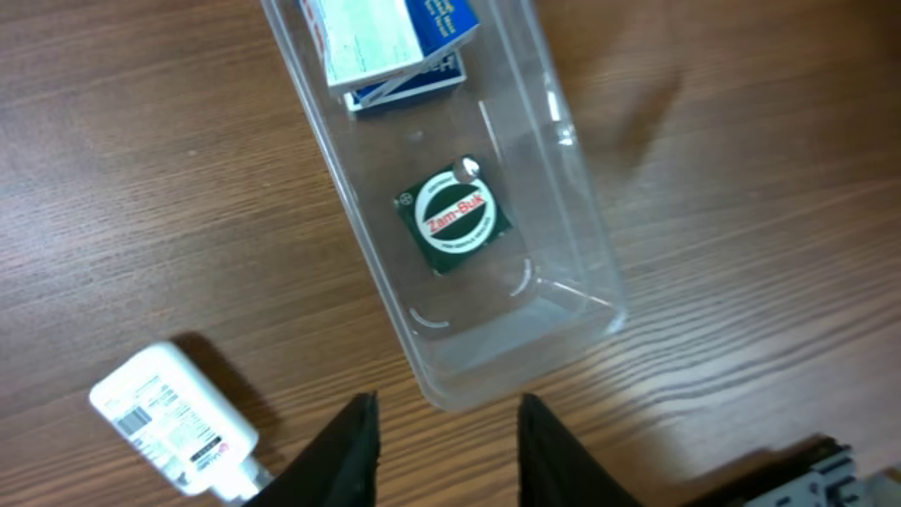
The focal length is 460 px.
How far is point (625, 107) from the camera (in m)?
0.370
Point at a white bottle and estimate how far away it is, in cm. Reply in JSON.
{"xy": [158, 400], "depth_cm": 28.0}
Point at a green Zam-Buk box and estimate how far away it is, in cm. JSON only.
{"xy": [448, 210], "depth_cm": 29.9}
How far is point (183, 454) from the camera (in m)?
0.284
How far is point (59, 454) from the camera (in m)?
0.297
